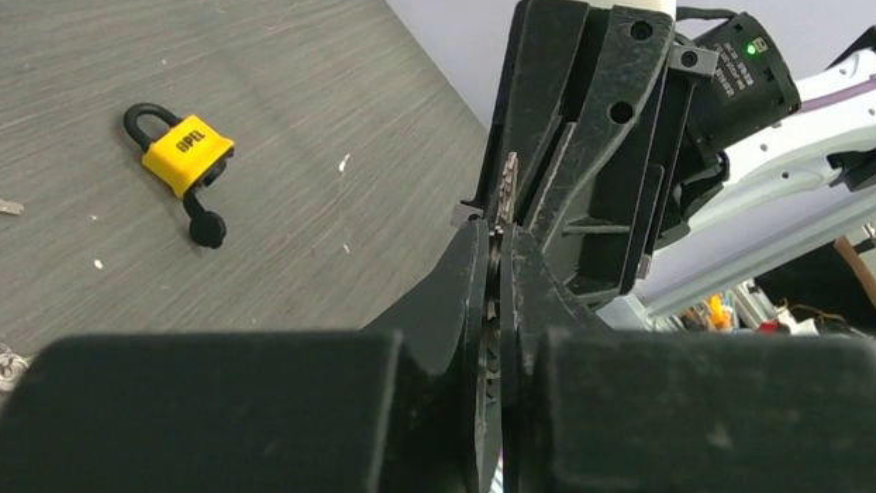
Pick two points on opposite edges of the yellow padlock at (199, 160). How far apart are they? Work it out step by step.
True size ≈ 4.9 cm
Opposite edges: (165, 183), (231, 140)
Size in pixels = √((231 - 165)² + (183 - 140)²) = 79 px
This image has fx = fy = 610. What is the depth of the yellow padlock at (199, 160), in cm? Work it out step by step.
Depth = focal length · true size / size in pixels = 610 · 4.9 / 79 = 37.8 cm
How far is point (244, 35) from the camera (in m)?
0.534
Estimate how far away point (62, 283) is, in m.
0.317
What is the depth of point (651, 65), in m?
0.205
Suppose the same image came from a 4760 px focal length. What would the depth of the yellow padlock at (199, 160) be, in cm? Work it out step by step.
Depth = focal length · true size / size in pixels = 4760 · 4.9 / 79 = 295.2 cm
